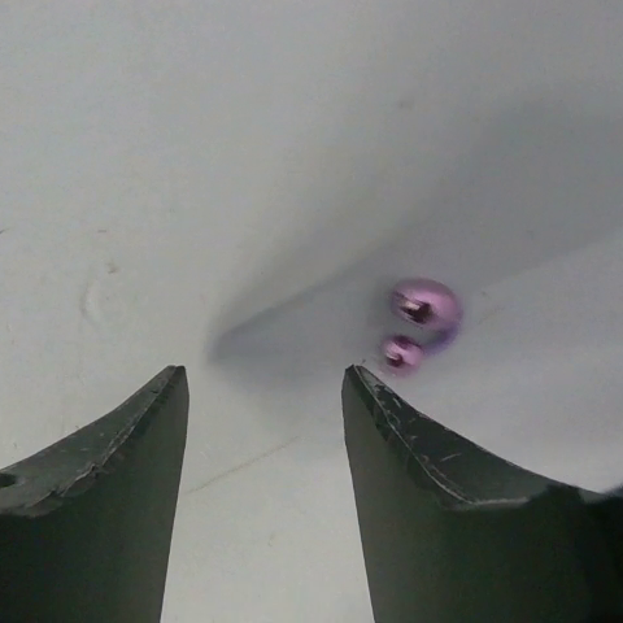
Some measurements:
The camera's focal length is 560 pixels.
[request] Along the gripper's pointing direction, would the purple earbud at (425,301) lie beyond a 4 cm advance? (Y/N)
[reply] N.
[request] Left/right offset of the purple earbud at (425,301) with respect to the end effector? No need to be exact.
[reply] Looks like 5 cm to the right.
